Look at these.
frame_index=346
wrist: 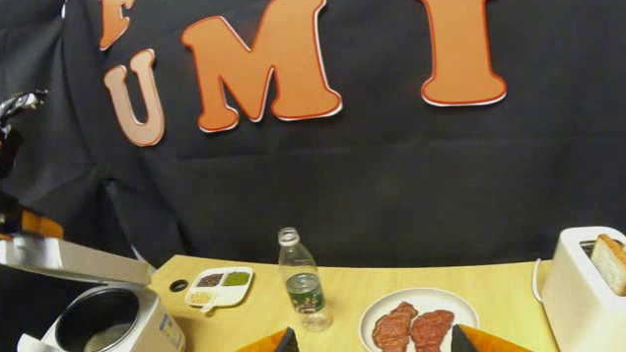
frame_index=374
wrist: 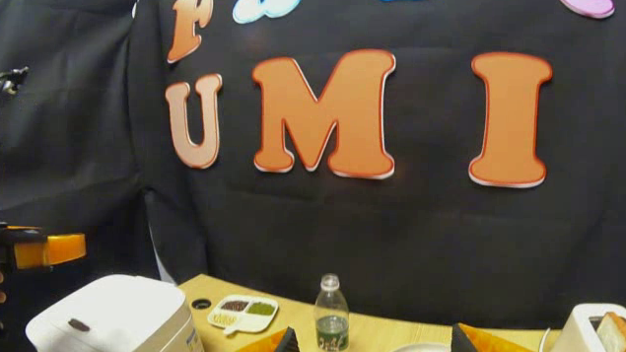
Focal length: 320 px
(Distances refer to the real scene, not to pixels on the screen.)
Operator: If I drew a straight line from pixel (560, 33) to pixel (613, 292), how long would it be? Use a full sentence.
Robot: The Euclidean distance from pixel (560, 33) to pixel (613, 292) measures 68.0 centimeters.
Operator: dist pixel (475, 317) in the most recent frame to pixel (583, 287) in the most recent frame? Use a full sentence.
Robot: Pixel (475, 317) in the most recent frame and pixel (583, 287) in the most recent frame sit about 27.4 centimeters from each other.
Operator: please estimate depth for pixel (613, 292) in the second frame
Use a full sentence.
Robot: The range from the camera to pixel (613, 292) in the second frame is 42.6 centimeters.
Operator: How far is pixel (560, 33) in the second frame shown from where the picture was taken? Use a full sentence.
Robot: Measured from the camera, pixel (560, 33) in the second frame shown is 44.4 centimeters away.
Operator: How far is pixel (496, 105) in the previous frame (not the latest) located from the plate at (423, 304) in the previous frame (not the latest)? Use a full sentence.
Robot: The estimated distance from the plate at (423, 304) in the previous frame (not the latest) to pixel (496, 105) in the previous frame (not the latest) is 43.7 centimeters.
